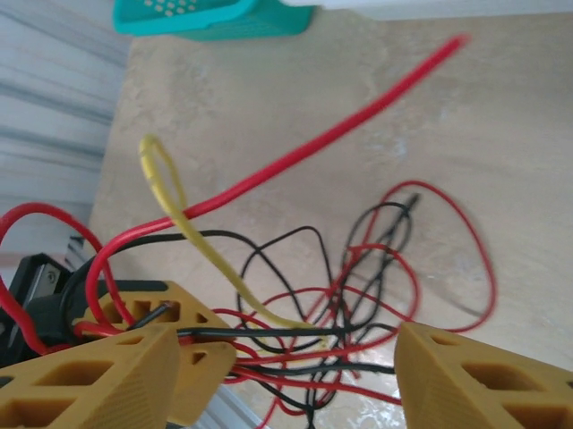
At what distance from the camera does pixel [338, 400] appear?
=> Its depth is about 318 mm.
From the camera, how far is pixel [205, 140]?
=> It's about 468 mm away.
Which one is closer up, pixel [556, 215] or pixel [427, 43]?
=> Pixel [556, 215].
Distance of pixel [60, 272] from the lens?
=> I'd say 182 mm.
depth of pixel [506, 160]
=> The camera is 254 mm from pixel [506, 160].
